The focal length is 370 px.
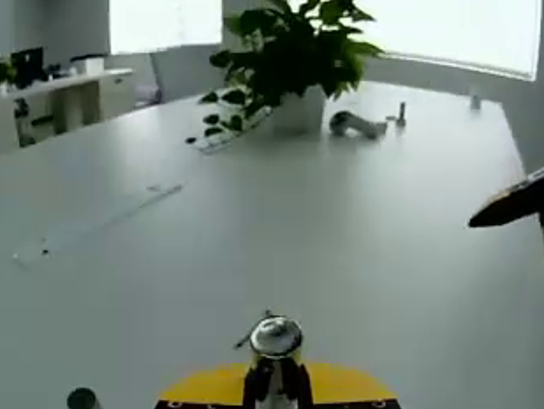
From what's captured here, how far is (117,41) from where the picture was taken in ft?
12.377

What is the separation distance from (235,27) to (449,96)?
1.297m

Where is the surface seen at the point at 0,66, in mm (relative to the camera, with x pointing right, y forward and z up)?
(-2274, 2351, 1154)

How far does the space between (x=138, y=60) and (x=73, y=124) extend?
0.999 m

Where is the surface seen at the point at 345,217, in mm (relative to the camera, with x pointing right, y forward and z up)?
(103, 510, -18)

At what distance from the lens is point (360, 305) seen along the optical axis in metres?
0.345

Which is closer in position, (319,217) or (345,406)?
(345,406)

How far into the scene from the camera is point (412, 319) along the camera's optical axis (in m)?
0.323

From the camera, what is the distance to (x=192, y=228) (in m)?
0.482

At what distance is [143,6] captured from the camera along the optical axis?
3.394 m

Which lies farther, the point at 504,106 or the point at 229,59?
the point at 504,106

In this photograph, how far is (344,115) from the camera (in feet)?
2.935

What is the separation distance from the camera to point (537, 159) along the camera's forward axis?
1.908 m

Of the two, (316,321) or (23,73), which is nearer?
(316,321)

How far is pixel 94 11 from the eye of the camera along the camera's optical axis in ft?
12.532

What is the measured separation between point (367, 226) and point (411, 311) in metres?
0.170

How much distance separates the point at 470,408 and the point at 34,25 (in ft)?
19.910
